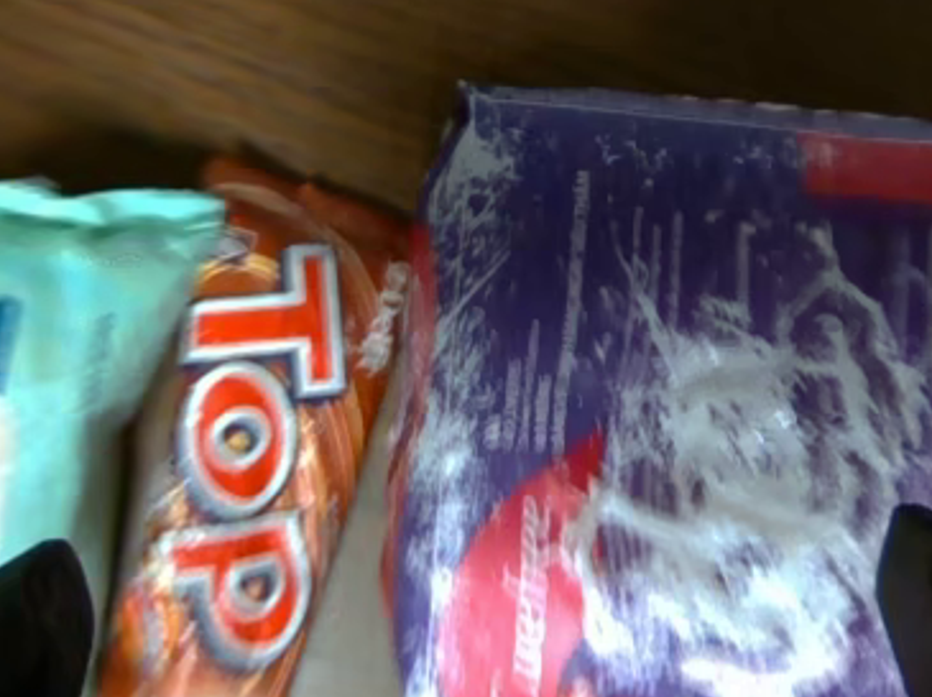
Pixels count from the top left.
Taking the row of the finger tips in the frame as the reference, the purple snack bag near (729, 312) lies above it.
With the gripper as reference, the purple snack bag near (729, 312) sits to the right.
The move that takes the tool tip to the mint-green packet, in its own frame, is 3 in to the left, 0 in up and 3 in forward.
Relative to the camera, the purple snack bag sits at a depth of 6 in.
